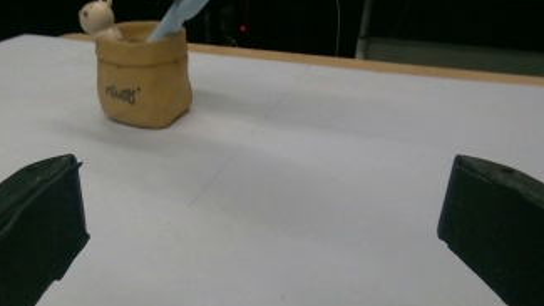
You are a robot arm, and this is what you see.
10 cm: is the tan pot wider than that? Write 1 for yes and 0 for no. 0
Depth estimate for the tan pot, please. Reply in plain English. It's about 29.1 cm away.
